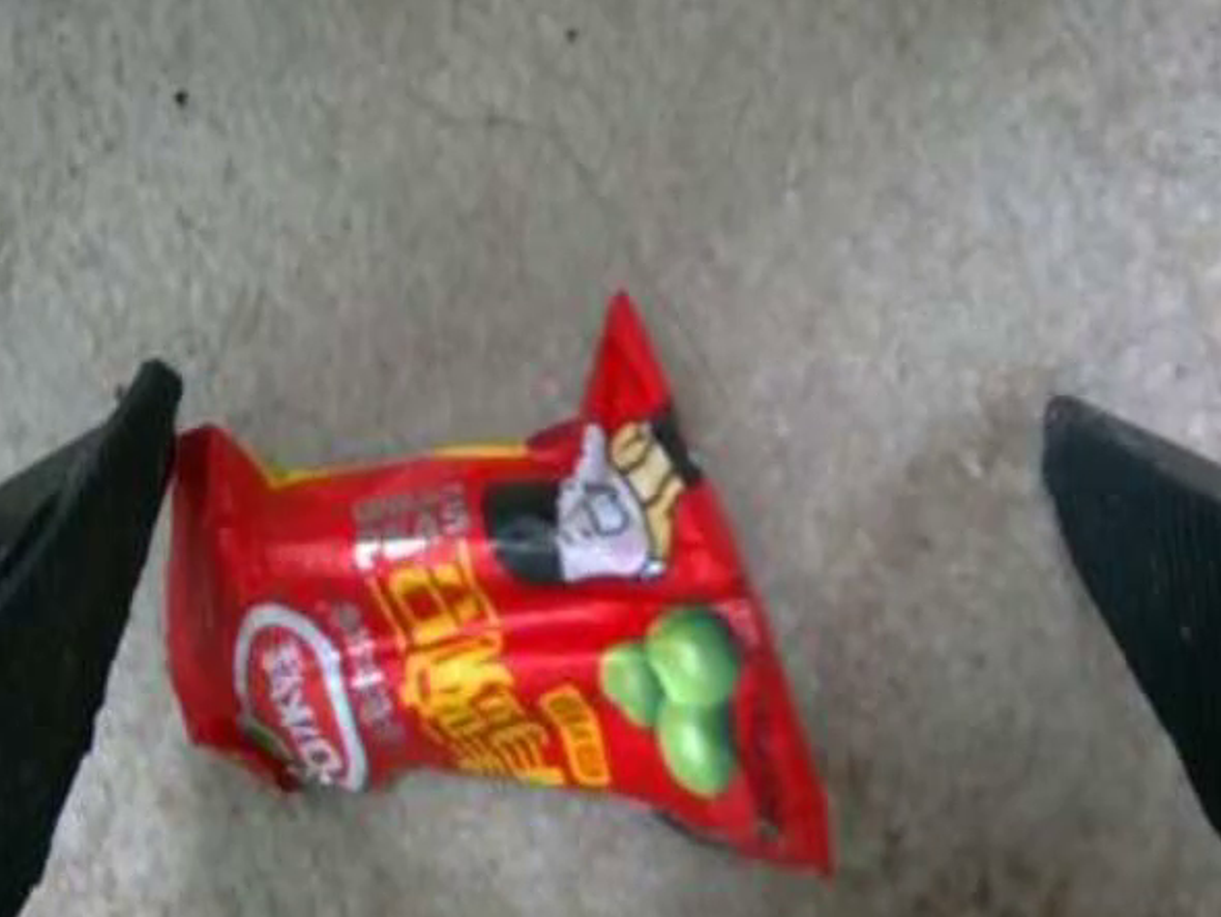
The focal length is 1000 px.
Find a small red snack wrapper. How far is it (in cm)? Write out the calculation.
Pixel: (493, 626)
Edge pixels: (207, 747), (748, 575)
Size in pixels = √((748 − 207)² + (747 − 575)²) = 568 px
Real size ≈ 7.3 cm
Depth = focal length × real size ÷ size in pixels = 1000 × 7.3 ÷ 568 = 12.9 cm
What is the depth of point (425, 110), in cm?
15.0
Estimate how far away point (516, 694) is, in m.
0.123
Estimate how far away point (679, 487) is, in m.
0.123
